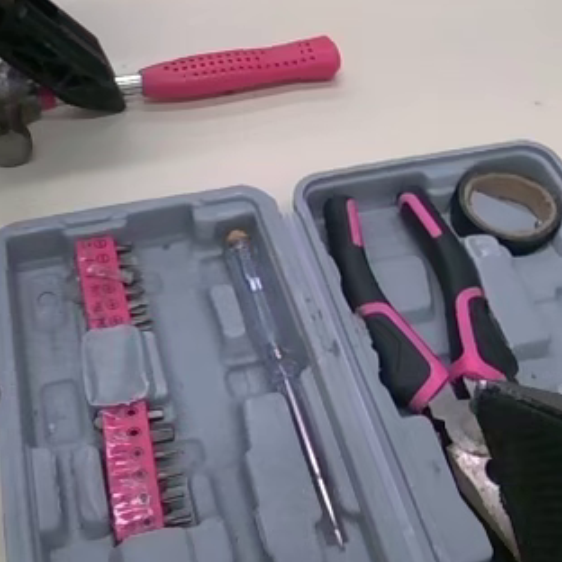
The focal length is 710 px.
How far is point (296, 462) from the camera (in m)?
0.238
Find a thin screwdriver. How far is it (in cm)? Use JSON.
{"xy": [240, 253], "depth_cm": 28.9}
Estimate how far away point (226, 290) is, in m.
0.283
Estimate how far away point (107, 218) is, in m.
0.293
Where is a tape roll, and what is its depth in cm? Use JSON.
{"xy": [499, 188], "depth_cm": 30.7}
